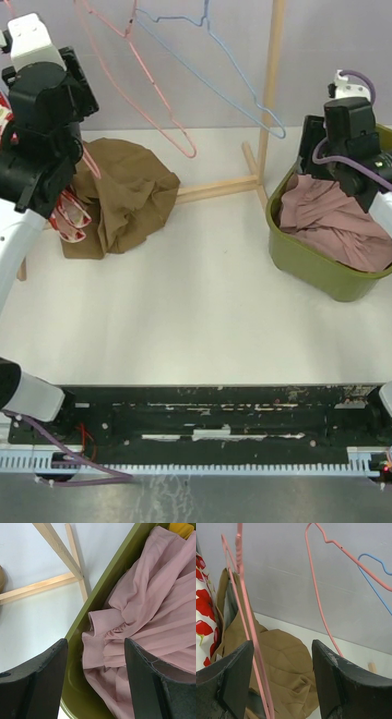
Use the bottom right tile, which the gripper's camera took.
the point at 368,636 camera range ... 67cm
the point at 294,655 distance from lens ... 63cm
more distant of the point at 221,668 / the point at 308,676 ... the point at 308,676
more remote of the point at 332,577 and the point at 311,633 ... the point at 311,633
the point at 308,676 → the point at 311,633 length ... 18cm
